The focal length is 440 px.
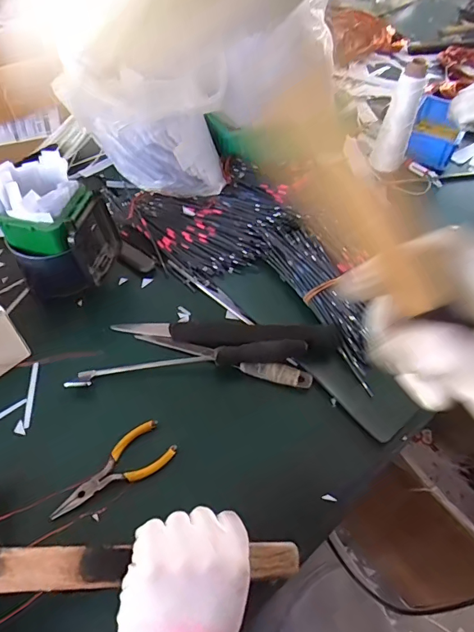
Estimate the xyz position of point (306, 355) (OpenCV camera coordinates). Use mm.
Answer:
(81, 45, 509)

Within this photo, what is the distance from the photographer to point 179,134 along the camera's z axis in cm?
61.3

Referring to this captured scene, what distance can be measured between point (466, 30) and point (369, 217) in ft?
2.987

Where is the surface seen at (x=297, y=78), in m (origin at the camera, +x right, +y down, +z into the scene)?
(0.088, -0.348, 0.646)

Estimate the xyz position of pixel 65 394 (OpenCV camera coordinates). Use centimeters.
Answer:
(-18.8, 8.6, 48.6)

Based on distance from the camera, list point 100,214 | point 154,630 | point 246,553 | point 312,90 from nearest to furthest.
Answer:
point 154,630 < point 246,553 < point 100,214 < point 312,90

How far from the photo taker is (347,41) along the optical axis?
1.107 metres

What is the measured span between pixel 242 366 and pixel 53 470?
0.225 m

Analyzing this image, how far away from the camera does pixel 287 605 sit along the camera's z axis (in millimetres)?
535

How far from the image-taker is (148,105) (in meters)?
0.593

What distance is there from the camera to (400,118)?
698 mm

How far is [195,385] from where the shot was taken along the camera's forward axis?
0.492 meters

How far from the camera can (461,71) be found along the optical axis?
1.061 m

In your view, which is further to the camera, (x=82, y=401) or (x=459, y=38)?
(x=459, y=38)

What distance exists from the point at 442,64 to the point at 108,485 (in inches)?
48.01

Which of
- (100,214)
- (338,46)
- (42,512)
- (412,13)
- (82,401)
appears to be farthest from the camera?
(412,13)

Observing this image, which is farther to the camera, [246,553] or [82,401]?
[82,401]

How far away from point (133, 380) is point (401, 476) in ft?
1.812

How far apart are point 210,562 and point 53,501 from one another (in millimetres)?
191

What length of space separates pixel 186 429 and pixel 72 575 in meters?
0.180

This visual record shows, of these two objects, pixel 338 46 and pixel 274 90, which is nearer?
pixel 274 90

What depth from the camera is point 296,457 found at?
45.7 cm

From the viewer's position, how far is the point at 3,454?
447 millimetres
